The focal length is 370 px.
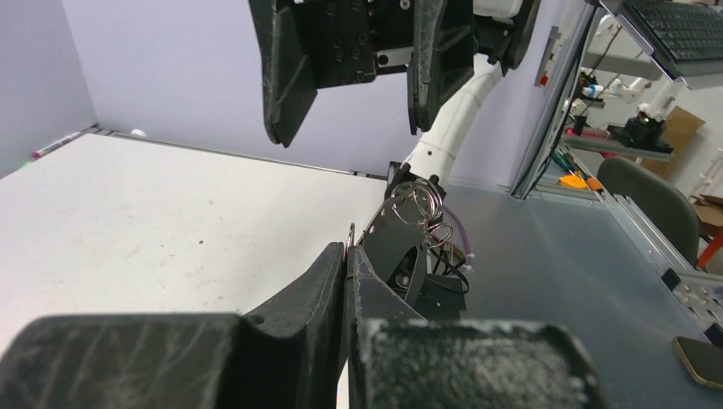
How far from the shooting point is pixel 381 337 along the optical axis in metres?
0.032

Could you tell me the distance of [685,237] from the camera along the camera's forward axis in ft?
3.003

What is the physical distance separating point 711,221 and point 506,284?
1857 millimetres

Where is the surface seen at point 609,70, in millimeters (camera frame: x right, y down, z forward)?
(495, -275, 723)

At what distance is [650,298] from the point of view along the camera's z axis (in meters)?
0.609

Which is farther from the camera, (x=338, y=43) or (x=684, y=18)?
(x=684, y=18)

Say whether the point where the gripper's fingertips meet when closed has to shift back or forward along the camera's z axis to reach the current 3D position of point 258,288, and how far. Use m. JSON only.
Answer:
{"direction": "forward", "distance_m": 0.382}

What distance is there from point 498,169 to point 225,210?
1.971 ft

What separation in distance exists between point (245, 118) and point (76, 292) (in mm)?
505

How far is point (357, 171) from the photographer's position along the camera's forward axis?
89.6 cm

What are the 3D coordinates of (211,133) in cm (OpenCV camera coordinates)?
(-36.1, -18.4, 89.4)

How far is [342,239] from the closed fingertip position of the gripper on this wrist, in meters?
0.499

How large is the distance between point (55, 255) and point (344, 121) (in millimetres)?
573

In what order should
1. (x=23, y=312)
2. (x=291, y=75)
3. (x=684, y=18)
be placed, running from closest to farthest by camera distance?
1. (x=291, y=75)
2. (x=23, y=312)
3. (x=684, y=18)

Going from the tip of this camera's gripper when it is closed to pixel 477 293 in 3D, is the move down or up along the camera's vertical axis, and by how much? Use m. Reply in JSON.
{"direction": "down", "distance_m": 0.115}

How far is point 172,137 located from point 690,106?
299.9 cm

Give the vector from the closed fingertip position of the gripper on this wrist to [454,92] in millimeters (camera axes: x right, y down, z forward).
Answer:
(56, -79, 48)

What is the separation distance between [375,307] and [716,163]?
2586 mm

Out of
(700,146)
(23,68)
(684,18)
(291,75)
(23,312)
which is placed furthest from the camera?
(700,146)

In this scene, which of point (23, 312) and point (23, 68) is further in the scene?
point (23, 68)

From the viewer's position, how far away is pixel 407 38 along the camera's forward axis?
0.217 m

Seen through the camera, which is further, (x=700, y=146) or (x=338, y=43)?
(x=700, y=146)

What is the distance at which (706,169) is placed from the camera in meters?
1.948

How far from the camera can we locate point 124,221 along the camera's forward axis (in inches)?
24.23

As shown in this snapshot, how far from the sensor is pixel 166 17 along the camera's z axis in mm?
758

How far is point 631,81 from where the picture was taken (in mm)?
1169

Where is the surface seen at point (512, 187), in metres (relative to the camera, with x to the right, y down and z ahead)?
(0.349, -0.050, 0.838)
